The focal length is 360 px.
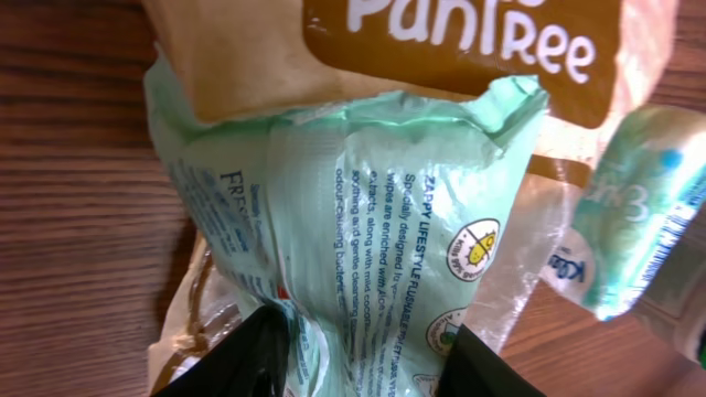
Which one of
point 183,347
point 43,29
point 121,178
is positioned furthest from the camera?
point 183,347

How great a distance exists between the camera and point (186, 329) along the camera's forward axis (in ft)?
0.433

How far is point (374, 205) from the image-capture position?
2.57 inches

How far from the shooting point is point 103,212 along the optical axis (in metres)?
0.111

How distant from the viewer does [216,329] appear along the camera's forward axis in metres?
0.134

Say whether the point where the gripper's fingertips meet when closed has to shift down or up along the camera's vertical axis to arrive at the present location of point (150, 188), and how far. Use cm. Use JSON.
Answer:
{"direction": "up", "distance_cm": 3.7}

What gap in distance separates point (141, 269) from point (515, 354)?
215 mm

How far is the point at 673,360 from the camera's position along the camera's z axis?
30.7 cm

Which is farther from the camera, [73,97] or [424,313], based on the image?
[73,97]

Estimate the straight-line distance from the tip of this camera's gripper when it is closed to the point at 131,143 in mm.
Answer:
82

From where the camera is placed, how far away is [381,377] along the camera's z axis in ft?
0.272

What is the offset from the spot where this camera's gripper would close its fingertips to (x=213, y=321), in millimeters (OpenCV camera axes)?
(-52, 12, 38)

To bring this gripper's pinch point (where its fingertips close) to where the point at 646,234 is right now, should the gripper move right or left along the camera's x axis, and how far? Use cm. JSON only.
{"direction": "right", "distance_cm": 10.0}

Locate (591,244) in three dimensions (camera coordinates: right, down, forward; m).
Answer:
(0.087, 0.017, 0.131)

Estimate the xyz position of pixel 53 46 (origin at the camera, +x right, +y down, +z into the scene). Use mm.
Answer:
(-76, -39, 90)

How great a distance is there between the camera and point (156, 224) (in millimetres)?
118

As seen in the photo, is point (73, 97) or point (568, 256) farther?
point (568, 256)

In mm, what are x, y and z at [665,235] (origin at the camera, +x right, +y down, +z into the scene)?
(108, 13, 123)

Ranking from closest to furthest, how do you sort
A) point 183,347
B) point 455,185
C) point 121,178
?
1. point 455,185
2. point 121,178
3. point 183,347

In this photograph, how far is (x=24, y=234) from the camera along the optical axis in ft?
0.349

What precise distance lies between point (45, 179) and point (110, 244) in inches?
1.04

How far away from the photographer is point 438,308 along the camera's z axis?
74 mm

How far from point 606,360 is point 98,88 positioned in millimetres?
345

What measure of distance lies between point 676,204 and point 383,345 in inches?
4.37

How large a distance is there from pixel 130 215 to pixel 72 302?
3.9 cm

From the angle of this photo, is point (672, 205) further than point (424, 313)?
Yes
